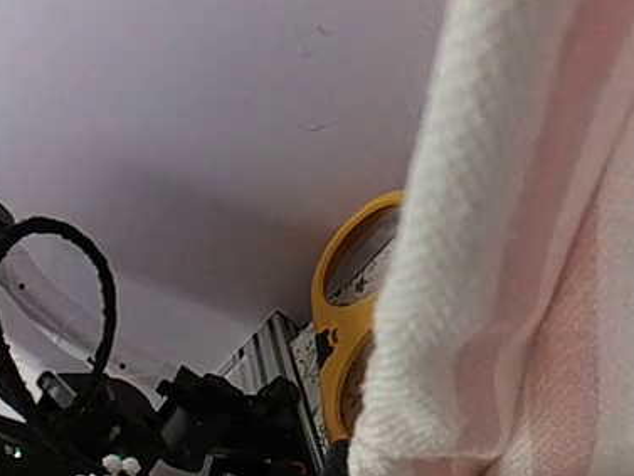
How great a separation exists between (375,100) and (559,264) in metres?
0.592

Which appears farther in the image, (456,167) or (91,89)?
(91,89)

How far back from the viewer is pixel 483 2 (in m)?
0.058

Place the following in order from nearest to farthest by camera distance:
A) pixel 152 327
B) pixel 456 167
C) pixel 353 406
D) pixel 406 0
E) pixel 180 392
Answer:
1. pixel 456 167
2. pixel 180 392
3. pixel 353 406
4. pixel 406 0
5. pixel 152 327

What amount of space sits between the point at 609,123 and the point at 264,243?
0.640 m

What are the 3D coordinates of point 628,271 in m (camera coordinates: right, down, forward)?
(0.048, 0.006, 0.080)

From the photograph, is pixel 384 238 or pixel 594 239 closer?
pixel 594 239

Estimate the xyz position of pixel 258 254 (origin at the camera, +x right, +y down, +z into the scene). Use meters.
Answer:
(-0.072, 0.021, 0.706)

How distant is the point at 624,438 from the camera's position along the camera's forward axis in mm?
92

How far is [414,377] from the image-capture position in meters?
0.076

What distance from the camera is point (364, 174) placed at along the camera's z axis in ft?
2.251

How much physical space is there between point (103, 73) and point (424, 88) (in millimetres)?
368

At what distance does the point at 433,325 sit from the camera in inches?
2.90

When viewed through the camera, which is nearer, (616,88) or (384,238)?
(616,88)

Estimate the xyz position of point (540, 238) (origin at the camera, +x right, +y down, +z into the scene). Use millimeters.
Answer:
(30, 0, 73)

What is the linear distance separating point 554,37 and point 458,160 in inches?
0.73

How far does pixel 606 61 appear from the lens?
64mm

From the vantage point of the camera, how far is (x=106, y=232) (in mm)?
656

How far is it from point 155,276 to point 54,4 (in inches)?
13.48

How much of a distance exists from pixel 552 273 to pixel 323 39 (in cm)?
56.9

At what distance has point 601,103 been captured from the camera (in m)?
0.067

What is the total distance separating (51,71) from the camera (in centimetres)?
55.6

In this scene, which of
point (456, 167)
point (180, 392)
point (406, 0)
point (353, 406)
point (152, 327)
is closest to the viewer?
point (456, 167)
